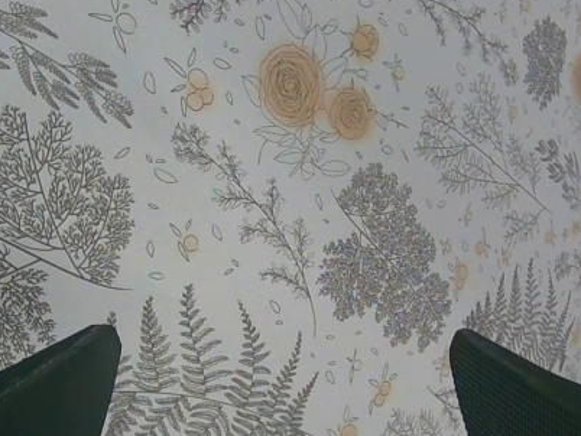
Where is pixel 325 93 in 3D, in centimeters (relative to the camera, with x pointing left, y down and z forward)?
(-1.8, -6.3, 29.7)

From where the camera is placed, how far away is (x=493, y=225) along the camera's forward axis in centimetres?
39.5

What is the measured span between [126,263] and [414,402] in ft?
0.71

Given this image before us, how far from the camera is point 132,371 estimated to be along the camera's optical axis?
241 millimetres

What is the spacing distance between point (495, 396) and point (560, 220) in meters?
0.38

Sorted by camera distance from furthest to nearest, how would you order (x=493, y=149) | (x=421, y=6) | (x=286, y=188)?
(x=493, y=149) > (x=421, y=6) > (x=286, y=188)

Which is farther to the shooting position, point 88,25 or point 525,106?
point 525,106

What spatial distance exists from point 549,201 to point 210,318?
0.980ft

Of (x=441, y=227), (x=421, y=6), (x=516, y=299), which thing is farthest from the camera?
(x=516, y=299)

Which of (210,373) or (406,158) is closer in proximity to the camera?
(210,373)

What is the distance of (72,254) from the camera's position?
0.22m

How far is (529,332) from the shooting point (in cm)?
43.6

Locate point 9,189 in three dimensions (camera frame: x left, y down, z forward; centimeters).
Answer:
(10.4, -1.0, 21.0)

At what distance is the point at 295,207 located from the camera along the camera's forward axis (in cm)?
29.0

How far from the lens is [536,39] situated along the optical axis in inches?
16.07

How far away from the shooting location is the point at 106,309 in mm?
233

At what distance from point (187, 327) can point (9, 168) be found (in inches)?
3.95

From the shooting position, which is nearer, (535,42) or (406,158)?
(406,158)

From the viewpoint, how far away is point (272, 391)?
0.29 meters

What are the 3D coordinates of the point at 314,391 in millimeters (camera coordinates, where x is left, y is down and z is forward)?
(-13, 96, 306)

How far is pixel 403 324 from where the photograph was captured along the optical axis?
0.35 m

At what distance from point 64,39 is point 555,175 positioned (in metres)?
0.36

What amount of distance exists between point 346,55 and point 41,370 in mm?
240
